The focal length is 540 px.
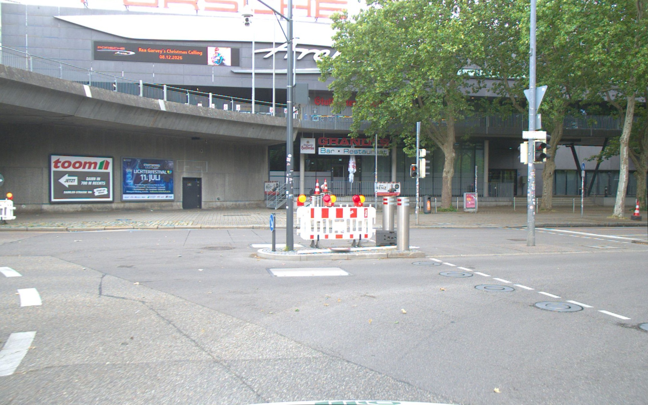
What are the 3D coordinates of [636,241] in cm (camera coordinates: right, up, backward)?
(980, -129, -1739)

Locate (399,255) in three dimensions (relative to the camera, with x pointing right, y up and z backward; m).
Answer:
(1.71, -1.32, -13.30)

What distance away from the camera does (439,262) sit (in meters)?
12.4

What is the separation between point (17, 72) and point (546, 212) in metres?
30.2

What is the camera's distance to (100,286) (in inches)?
355

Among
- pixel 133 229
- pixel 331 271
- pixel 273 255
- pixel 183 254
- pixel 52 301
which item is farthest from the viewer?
pixel 133 229

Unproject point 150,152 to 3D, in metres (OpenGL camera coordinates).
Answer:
(-11.85, 2.99, -36.12)

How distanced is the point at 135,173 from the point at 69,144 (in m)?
4.33

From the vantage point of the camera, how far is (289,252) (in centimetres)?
1325

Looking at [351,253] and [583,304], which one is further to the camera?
[351,253]

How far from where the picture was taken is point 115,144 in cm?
3441

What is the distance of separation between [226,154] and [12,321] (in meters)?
34.4

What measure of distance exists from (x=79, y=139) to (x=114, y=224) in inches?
401

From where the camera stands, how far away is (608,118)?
4404 cm

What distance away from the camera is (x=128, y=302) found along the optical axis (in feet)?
25.2

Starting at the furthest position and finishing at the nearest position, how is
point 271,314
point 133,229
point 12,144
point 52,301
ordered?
point 12,144 > point 133,229 > point 52,301 > point 271,314

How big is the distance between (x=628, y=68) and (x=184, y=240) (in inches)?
834

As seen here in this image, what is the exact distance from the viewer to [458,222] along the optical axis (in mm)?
28301

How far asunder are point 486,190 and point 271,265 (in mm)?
36775

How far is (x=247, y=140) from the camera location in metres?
38.6

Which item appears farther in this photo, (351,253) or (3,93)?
(3,93)

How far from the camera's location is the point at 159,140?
36588mm

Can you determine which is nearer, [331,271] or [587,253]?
[331,271]
